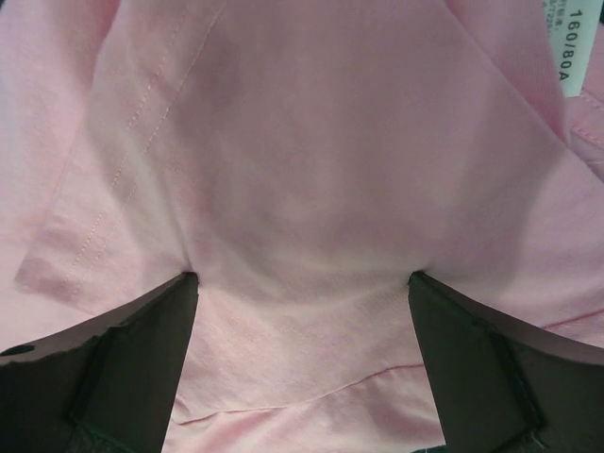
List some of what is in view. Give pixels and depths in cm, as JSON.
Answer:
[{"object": "white neck label", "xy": [570, 46], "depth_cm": 9.5}]

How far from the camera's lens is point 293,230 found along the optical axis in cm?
13.5

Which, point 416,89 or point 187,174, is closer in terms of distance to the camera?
point 416,89

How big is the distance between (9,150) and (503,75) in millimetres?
161

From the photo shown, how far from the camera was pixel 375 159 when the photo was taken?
0.12m

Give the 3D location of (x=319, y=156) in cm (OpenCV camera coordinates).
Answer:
(0.4, -2.4, 12.1)

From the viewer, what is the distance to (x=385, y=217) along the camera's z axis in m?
0.13

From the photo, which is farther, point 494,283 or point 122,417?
point 494,283

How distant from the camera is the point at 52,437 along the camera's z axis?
0.220 feet

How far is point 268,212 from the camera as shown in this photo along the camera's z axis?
0.13m

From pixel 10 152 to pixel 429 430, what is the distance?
20.4 cm

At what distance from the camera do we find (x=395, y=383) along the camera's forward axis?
0.16 metres

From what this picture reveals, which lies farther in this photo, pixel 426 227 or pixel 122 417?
pixel 426 227

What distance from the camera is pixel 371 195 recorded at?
12.5 centimetres

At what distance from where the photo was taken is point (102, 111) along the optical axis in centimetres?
11.9

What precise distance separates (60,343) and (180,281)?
0.05m

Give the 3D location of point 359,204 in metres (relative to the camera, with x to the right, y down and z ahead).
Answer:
(0.018, -0.009, 0.127)

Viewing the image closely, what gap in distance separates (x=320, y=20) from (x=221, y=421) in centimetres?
18.2
